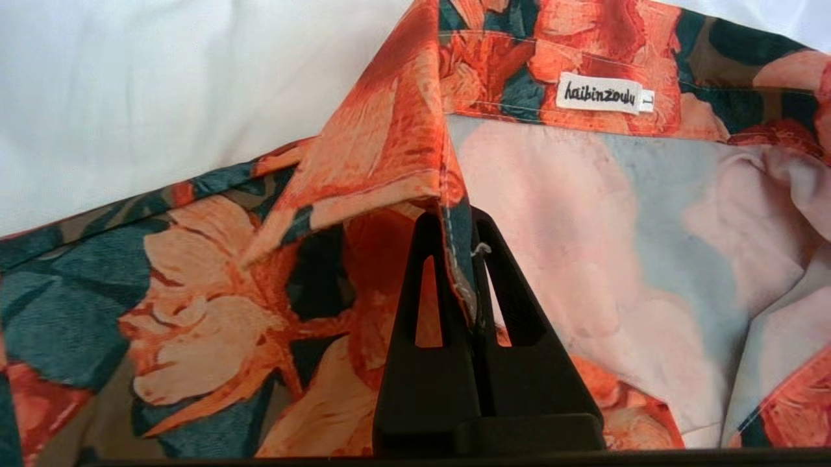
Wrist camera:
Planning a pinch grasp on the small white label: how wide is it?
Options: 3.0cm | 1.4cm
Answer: 1.4cm
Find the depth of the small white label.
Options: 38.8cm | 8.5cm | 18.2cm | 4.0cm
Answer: 18.2cm
